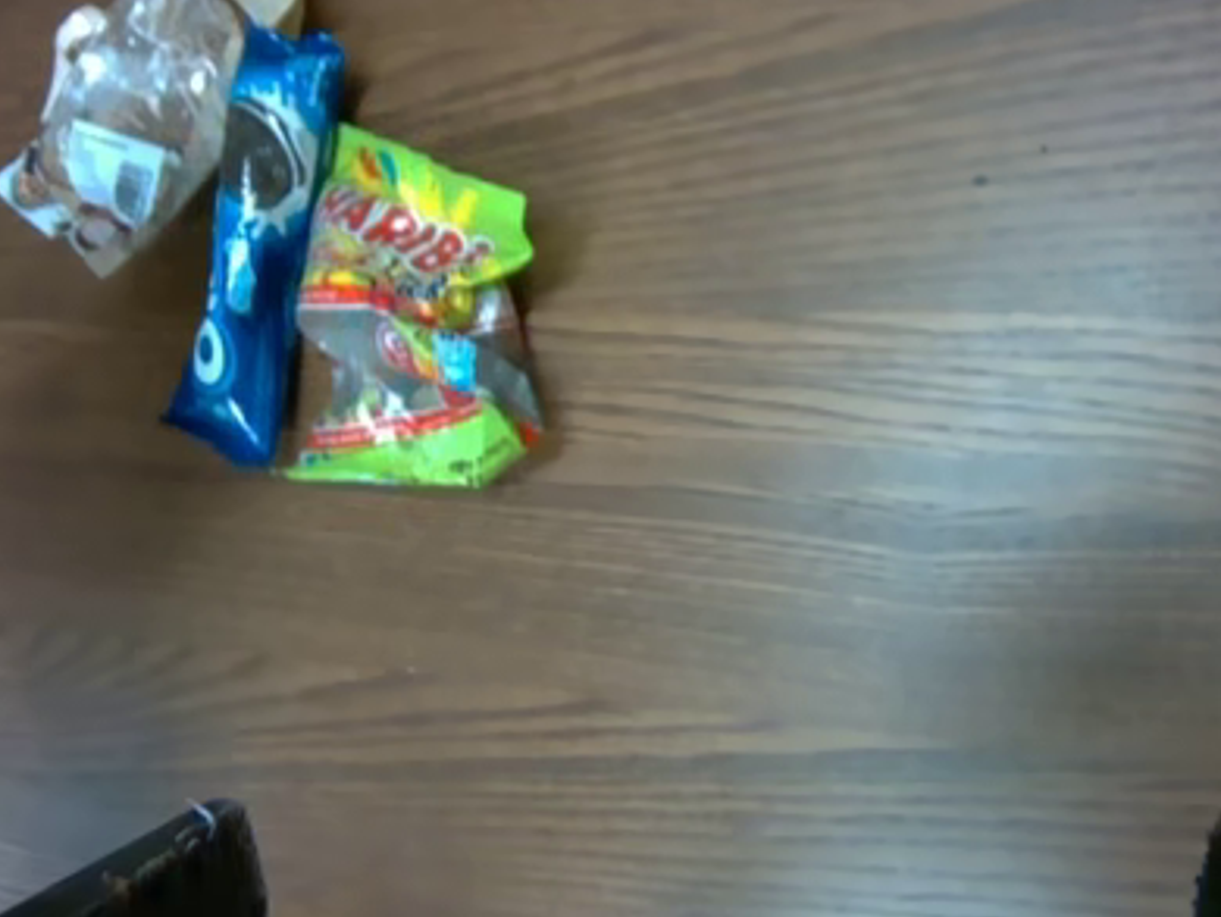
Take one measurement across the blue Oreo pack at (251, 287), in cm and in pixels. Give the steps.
Actual size ≈ 18.6 cm
Edges: (219, 447), (301, 39)
Apparent size = sqrt((301 - 219)^2 + (447 - 39)^2) = 416 px
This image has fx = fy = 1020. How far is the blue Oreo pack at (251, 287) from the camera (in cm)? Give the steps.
Depth = focal length * actual size / apparent size = 1020 * 18.6 / 416 = 45.6 cm
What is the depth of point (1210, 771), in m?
0.360
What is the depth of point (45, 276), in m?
0.535
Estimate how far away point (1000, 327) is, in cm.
38.2
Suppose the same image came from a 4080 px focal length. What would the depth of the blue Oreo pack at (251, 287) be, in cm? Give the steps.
Depth = focal length * actual size / apparent size = 4080 * 18.6 / 416 = 182.4 cm
